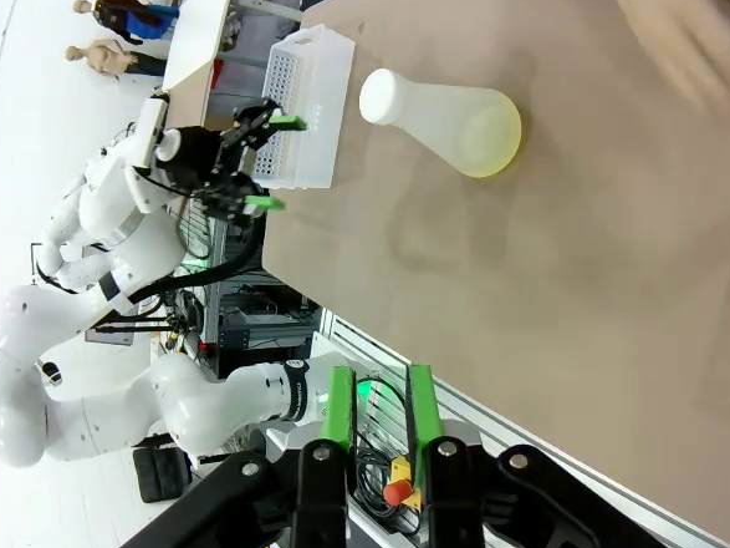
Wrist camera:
**Question:** How far off is the flask near x=448, y=120 from whoever took this picture? Report lengths in meters. Just the number.
**Answer:** 0.406

**Question:** ok so the spot at pixel x=295, y=457 and the spot at pixel x=277, y=329, which one is further away from the camera in this shot
**Answer:** spot at pixel x=277, y=329

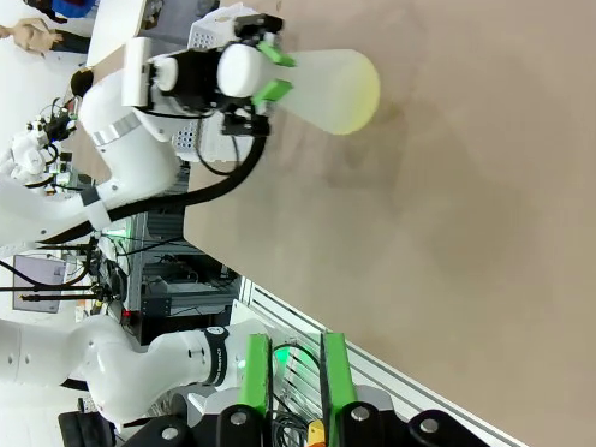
**Question:** How far off is the spot at pixel x=213, y=317 from whoever took this picture? Report lengths in meters. Just the number.
**Answer:** 2.338

**Question:** ok so the spot at pixel x=447, y=272 and the spot at pixel x=264, y=251, which one is further away from the camera in this shot
**Answer:** spot at pixel x=264, y=251

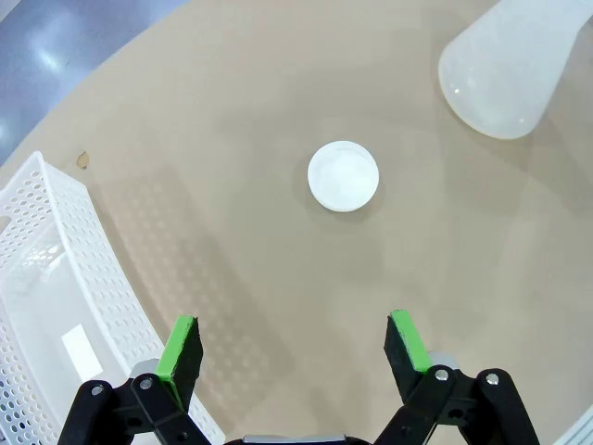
**Question:** How far off is the spot at pixel x=106, y=396 from whoever took this picture? Report lengths in meters. Just the number.
**Answer:** 0.084

**Question:** ok so the spot at pixel x=296, y=387 and the spot at pixel x=501, y=414, which one is further away from the camera in this shot
**Answer:** spot at pixel x=296, y=387

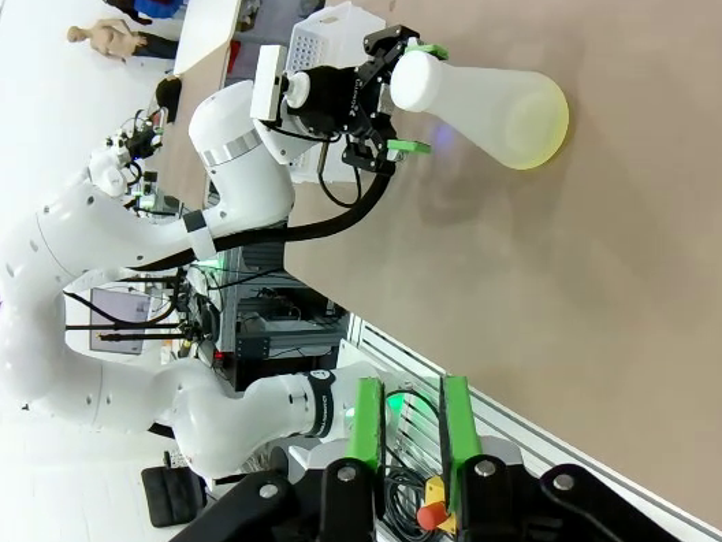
**Question:** How far off is the flask near x=486, y=104 from whoever took this picture? Report lengths in meters. Just the number.
**Answer:** 0.401

**Question:** ok so the spot at pixel x=291, y=6 and the spot at pixel x=64, y=59, which one is further away from the camera in this shot
**Answer:** spot at pixel x=64, y=59

